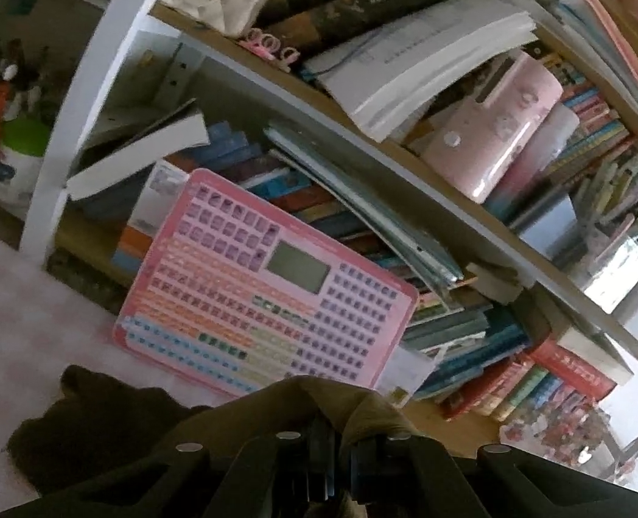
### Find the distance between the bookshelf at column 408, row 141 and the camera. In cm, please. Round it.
Approximately 47 cm.

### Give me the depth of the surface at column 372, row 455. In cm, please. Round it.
I'd estimate 10 cm.

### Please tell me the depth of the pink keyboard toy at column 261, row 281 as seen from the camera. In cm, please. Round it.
50 cm or so.

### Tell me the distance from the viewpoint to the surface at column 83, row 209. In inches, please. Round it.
Somewhere near 21 in.

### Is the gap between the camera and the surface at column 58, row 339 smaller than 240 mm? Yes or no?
No.

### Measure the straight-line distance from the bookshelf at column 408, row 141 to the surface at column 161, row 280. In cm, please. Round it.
About 30 cm.

